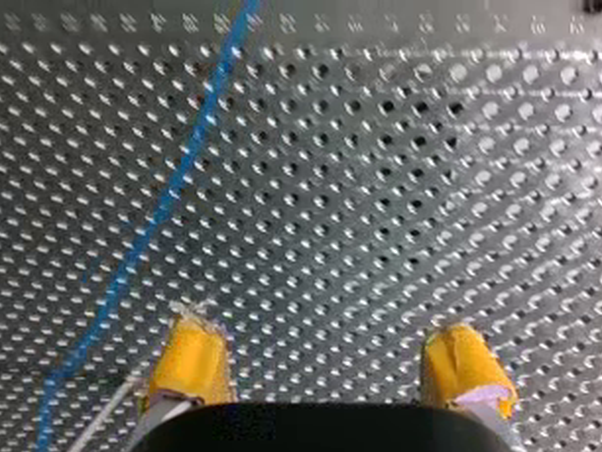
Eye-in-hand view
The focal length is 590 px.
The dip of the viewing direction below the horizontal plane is 66 deg.
